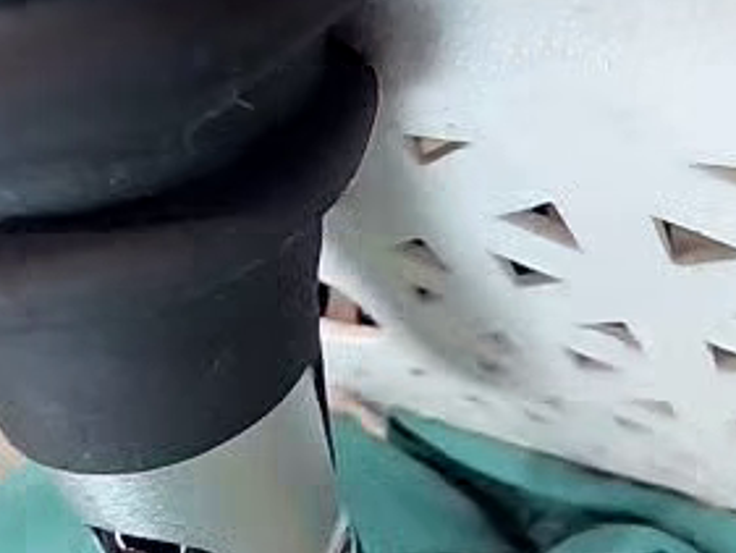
(1) Determine whether the spot at pixel (x=255, y=488) is positioned at a distance of less than 4 centimetres from the camera.
Solution: Nope
(2) Report the depth value at the spot at pixel (x=271, y=328). Answer in centimeters.
Solution: About 7.3 centimetres
(3) Camera distance of the spot at pixel (x=504, y=362) in centimeters?
Solution: About 13.3 centimetres
(4) Find the distance between the spot at pixel (x=470, y=22) and the camera. Answer in centimeters.
Solution: About 6.3 centimetres
